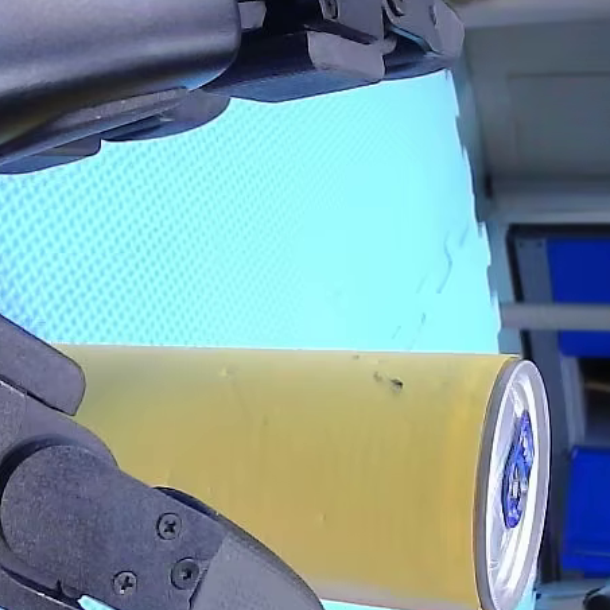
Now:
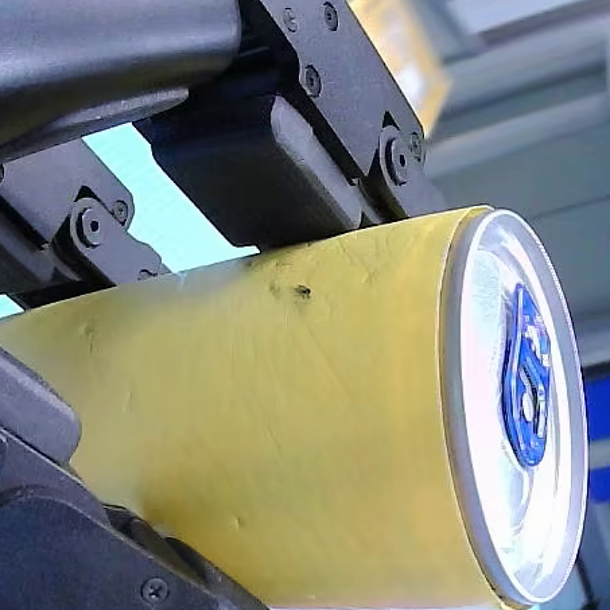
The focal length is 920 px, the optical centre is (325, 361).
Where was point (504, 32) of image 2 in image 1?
out of view
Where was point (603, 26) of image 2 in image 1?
out of view
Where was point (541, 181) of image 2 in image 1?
[575, 44]
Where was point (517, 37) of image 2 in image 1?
out of view
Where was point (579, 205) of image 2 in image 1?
[607, 74]
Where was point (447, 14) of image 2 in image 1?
out of view
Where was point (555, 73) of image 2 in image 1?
out of view
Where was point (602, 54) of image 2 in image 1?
out of view
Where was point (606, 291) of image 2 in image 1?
out of view
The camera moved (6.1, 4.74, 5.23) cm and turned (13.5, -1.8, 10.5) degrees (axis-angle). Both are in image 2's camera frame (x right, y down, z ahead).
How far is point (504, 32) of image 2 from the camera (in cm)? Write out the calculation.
Same point in image 1: out of view, so can't triangulate
Estimated depth ≈ 231.7 cm
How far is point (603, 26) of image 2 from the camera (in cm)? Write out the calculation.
Same point in image 1: out of view, so can't triangulate
Estimated depth ≈ 220.2 cm
